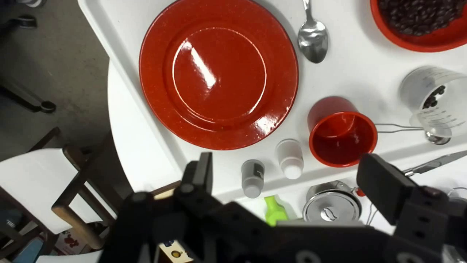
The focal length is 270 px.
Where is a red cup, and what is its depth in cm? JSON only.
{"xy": [343, 129], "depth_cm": 45.0}
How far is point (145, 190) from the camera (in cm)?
60.2
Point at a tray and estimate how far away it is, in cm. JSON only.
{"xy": [363, 68], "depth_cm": 40.6}
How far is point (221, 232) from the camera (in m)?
0.089
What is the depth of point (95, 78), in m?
1.388
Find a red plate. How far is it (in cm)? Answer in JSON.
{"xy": [219, 67], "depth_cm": 44.0}
